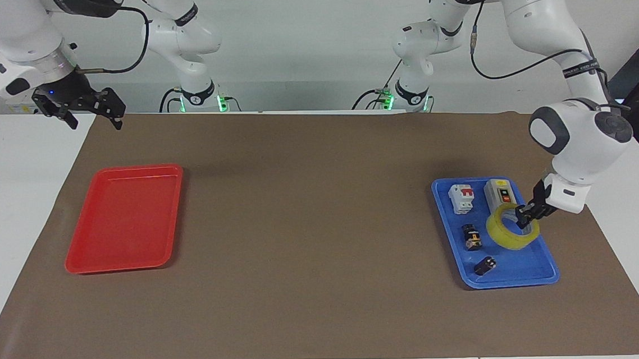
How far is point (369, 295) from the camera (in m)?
0.869
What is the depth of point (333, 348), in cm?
79.7
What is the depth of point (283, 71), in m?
1.843
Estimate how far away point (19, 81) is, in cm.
53.3
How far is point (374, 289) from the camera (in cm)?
87.9
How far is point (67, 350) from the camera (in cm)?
78.2
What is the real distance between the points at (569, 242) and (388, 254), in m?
0.520
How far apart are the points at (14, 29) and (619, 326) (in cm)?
135.2
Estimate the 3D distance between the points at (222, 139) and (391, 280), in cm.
69.9
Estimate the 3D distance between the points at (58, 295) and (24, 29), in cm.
65.5
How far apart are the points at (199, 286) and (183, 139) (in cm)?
52.3
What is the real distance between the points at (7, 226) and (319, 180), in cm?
88.9
